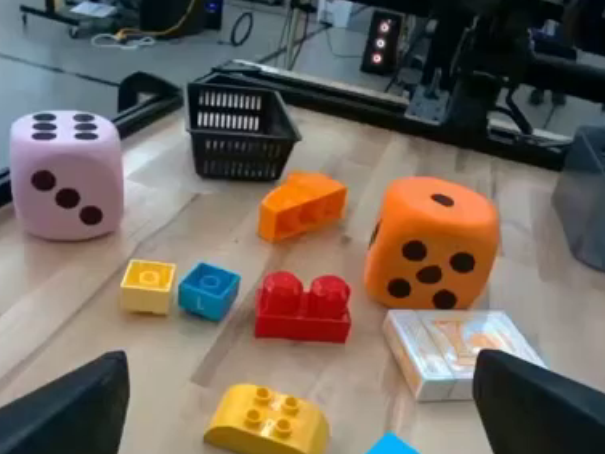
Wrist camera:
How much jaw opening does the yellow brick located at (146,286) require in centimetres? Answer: ~3.2 cm
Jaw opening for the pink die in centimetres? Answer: ~7.7 cm
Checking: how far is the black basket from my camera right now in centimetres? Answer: ~63.2 cm
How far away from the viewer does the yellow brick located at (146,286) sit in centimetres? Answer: ~34.4 cm
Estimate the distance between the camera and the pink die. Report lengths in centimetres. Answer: ~37.2 cm
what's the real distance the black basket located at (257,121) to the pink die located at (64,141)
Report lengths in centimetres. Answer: ~30.9 cm
